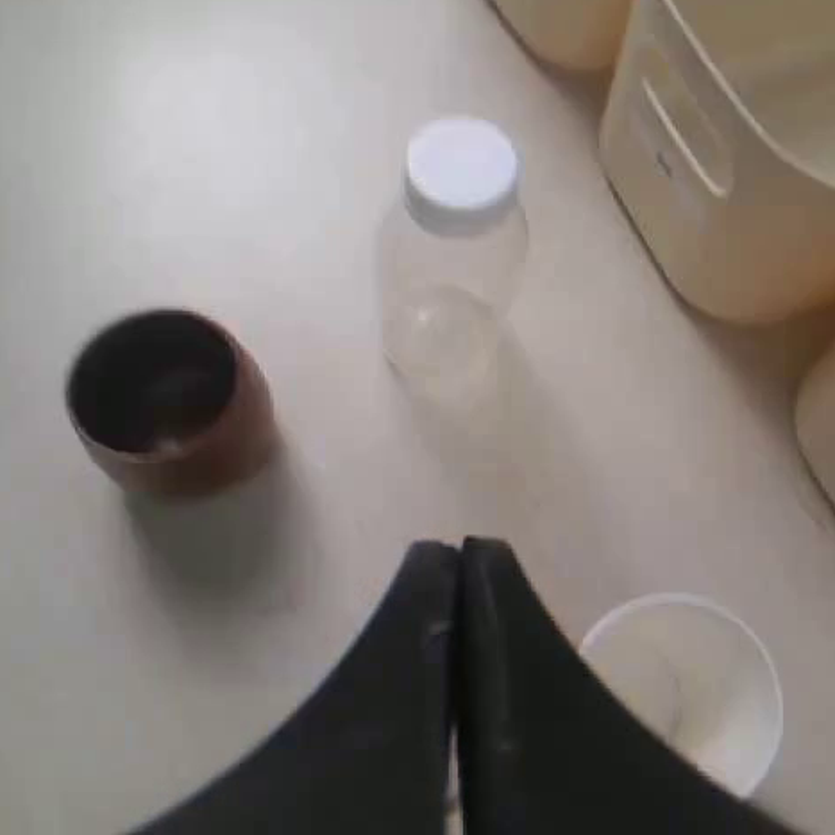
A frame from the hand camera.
**If someone named the wrong side of the brown wooden cup @ (168, 399) for the white paper cup @ (683, 692) from the camera's view, which side would a correction say: left or right?**
Right

**To push the white paper cup @ (683, 692) away from the brown wooden cup @ (168, 399), should I put my hand on the left or right side of the white paper cup @ (683, 692), as seen from the camera?**
Left

